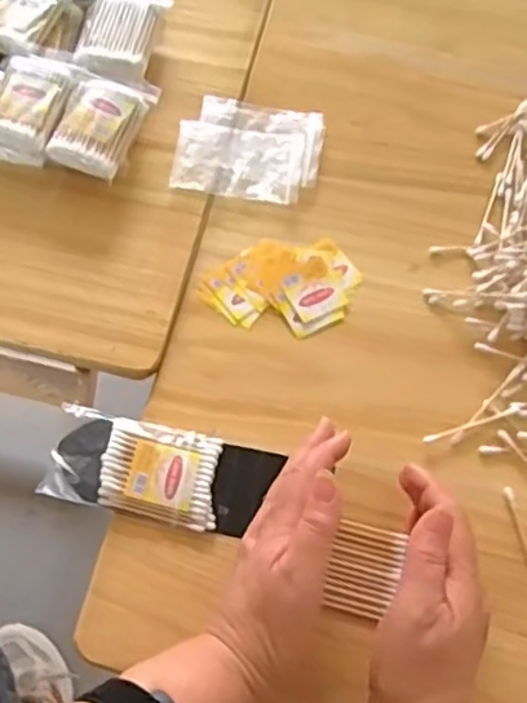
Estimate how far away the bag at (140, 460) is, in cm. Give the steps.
Edges: (38, 485), (215, 527)
Physical size ≈ 12.2 cm
Size in pixels = √((215 - 38)² + (527 - 485)²) = 182 px
Focal length ≈ 750 px
Depth = focal length · physical size / size in pixels = 750 · 12.2 / 182 = 50.3 cm
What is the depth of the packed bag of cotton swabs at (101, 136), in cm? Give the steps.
Edges: (119, 83), (78, 171)
Physical size ≈ 7.8 cm
Size in pixels = √((119 - 78)² + (171 - 83)²) = 97 px
Depth = focal length · physical size / size in pixels = 750 · 7.8 / 97 = 60.3 cm
